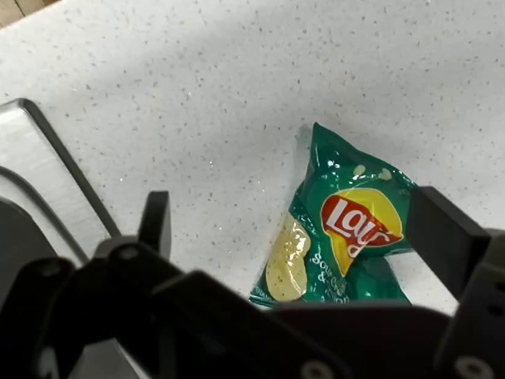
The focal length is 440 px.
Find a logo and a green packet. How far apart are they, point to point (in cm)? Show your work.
Logo: pixel (359, 215), depth ≈ 28.8 cm
Green packet: pixel (340, 235), depth ≈ 30.2 cm
Difference across the image ≈ 1.7 cm
Depth difference = 30.2 − 28.8 = 1.4 cm
Straight-line distance = √(difference across the image² + depth difference²) = √(1.7² + 1.4²) = 2.2 cm
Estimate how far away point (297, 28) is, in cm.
30.6
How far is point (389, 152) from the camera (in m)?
0.348
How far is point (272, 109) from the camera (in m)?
0.321
